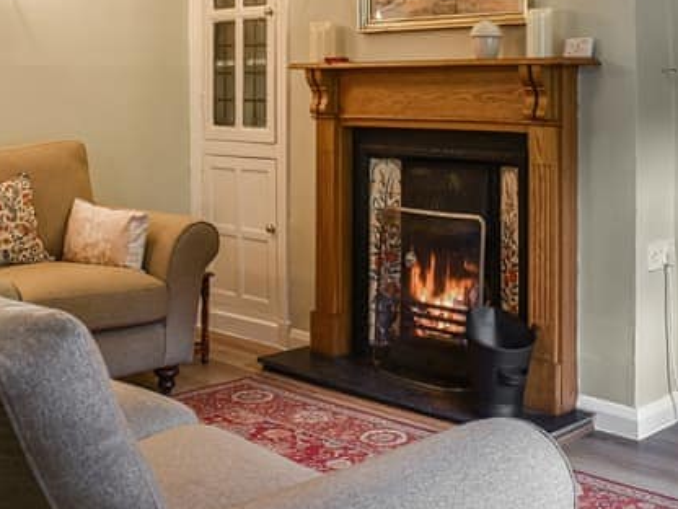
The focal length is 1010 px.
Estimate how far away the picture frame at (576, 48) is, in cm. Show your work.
Endpoints: (563, 47), (595, 47)
Real size ≈ 12.0 cm
Size in the image = 595 - 563 = 32 px
Distance = focal length × real size / size in the image = 1010 × 12.0 / 32 = 378.8 cm
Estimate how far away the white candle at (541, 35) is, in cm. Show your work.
Endpoints: (539, 7), (539, 58)
Real size ≈ 19.1 cm
Size in the image = 58 - 7 = 51 px
Distance = focal length × real size / size in the image = 1010 × 19.1 / 51 = 378.3 cm
